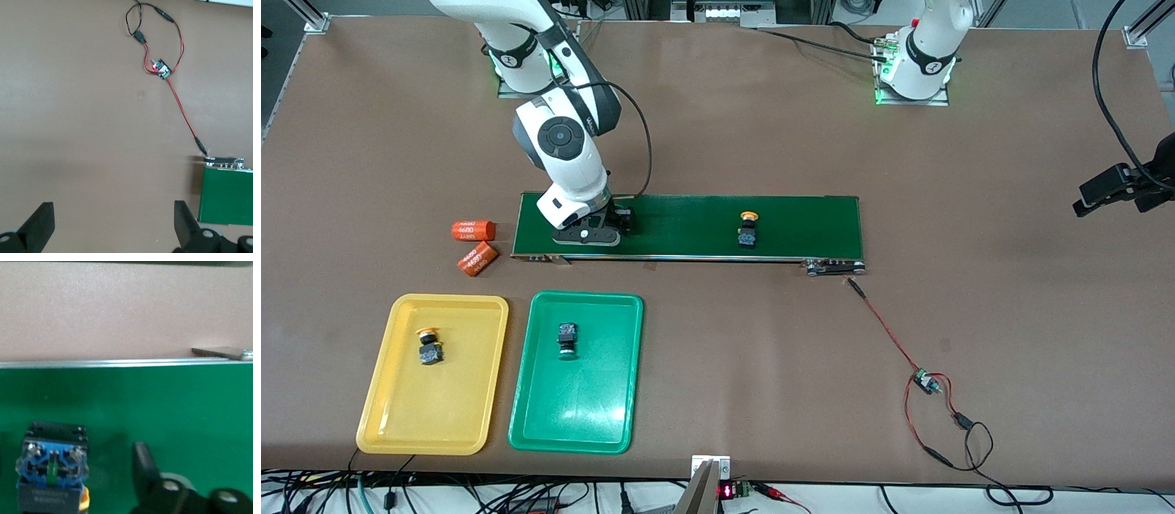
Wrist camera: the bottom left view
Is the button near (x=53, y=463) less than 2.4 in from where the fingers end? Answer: yes
